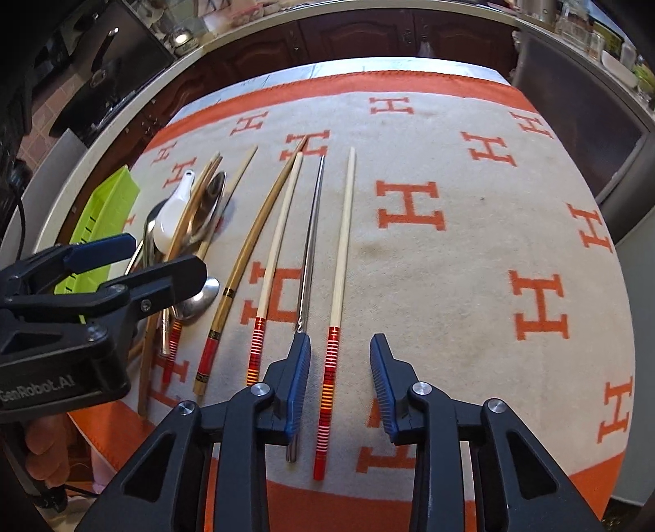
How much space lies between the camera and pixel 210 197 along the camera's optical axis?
0.181 metres

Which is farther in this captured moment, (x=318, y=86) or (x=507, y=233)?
(x=318, y=86)

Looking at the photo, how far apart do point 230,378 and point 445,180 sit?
21.1 cm

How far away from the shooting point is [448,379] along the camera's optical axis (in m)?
0.122

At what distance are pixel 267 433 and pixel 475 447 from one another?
6.9 cm

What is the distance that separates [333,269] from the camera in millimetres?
161

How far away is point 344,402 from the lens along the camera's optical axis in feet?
0.420

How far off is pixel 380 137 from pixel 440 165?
0.064 meters

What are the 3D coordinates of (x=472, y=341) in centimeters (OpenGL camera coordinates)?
(7.6, -3.4, -12.7)

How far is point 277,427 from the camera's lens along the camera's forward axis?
0.216 ft

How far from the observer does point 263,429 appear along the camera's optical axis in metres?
0.065

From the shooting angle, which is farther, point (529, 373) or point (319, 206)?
point (319, 206)

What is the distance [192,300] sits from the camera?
0.164 metres

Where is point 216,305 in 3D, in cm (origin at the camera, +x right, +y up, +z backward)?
(-8.9, -1.7, -16.7)

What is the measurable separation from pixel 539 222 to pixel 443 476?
0.620 ft

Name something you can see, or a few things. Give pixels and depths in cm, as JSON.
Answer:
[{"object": "cloth", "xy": [471, 246], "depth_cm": 14.9}, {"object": "metal chopstick", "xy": [309, 242], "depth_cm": 16.8}, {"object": "cream chopstick", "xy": [338, 287], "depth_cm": 15.3}]

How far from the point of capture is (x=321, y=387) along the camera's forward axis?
5.25 inches

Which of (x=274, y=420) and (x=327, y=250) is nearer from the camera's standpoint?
(x=274, y=420)
